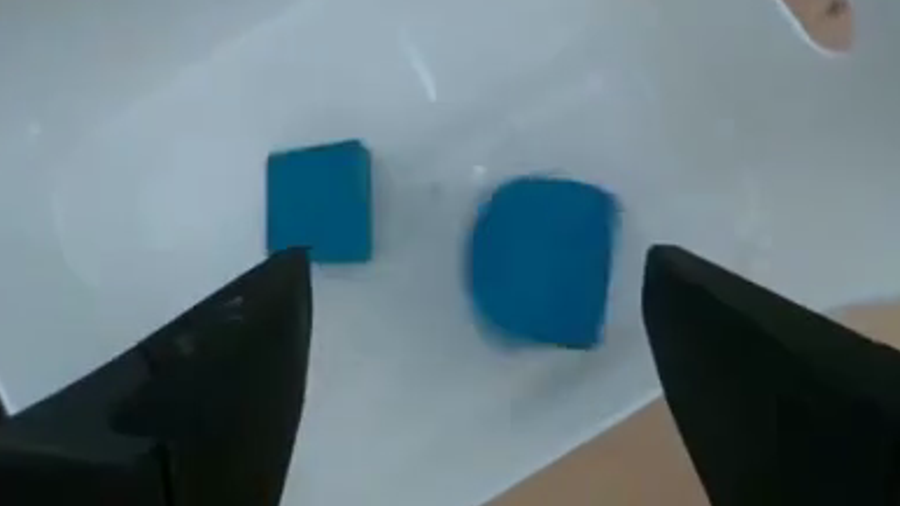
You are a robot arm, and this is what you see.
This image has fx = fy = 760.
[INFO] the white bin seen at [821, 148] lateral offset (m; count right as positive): 0.097
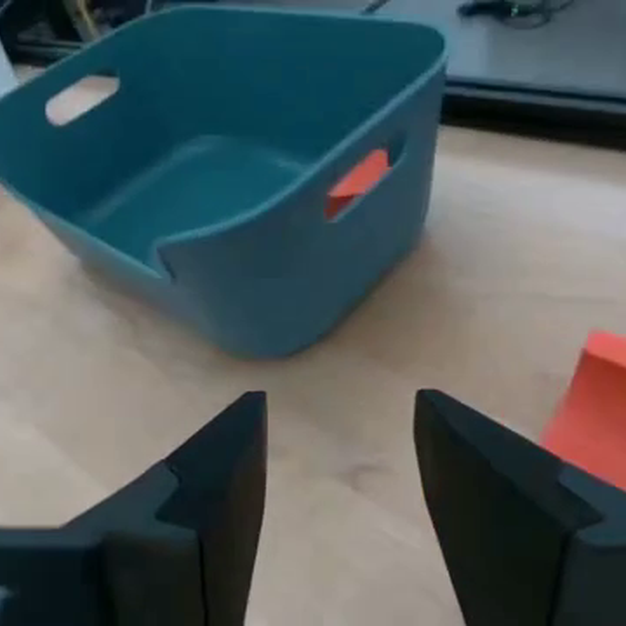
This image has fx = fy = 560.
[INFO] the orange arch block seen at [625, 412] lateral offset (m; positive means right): 0.084
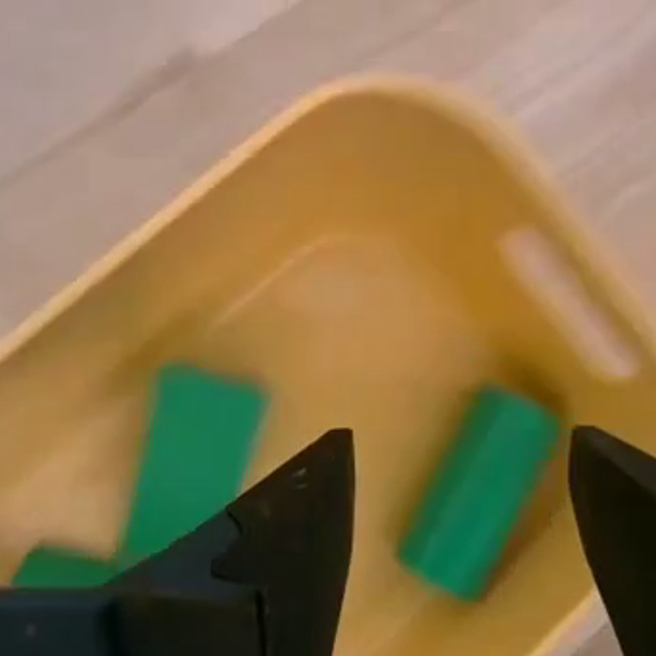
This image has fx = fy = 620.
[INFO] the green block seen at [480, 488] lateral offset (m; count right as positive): 0.014
